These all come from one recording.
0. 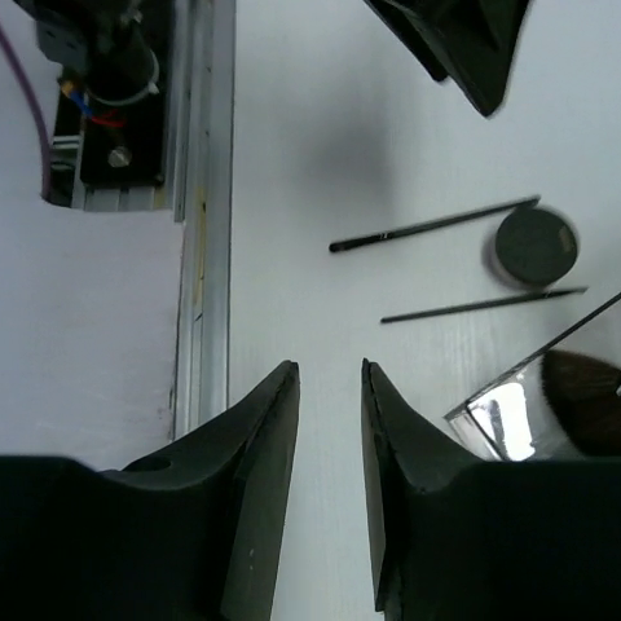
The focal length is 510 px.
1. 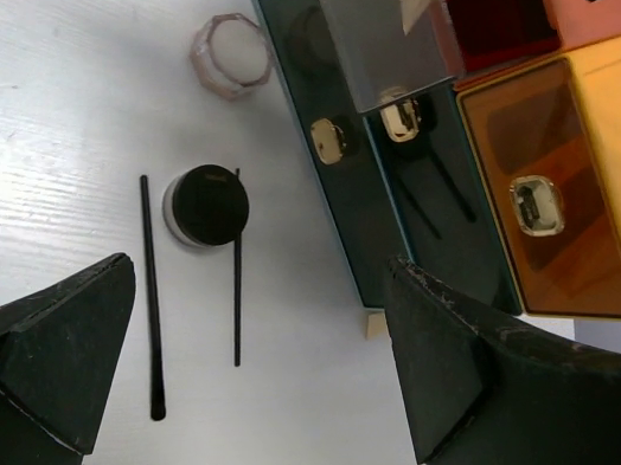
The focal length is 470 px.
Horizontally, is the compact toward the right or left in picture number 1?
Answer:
left
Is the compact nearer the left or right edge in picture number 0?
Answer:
right
